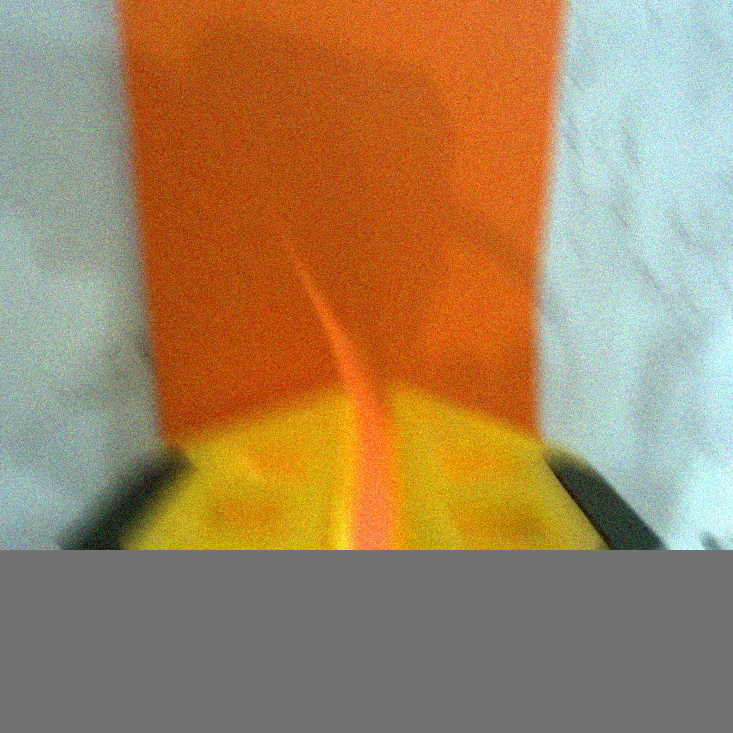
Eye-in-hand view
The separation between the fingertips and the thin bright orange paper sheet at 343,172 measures 2.0 inches.
